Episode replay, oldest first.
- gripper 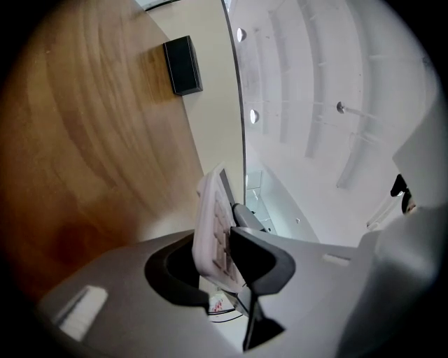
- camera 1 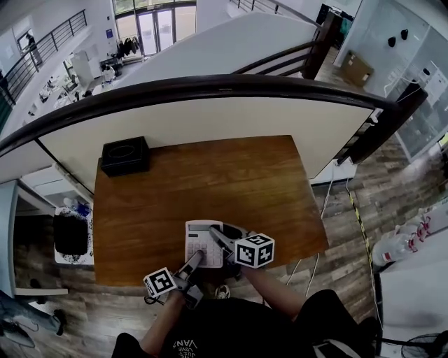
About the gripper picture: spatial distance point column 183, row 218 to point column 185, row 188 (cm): 10.0
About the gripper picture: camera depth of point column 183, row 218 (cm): 29.1
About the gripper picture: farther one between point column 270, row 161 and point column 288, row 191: point column 270, row 161
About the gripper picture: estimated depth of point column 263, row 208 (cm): 406.9
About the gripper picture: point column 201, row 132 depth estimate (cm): 50.7
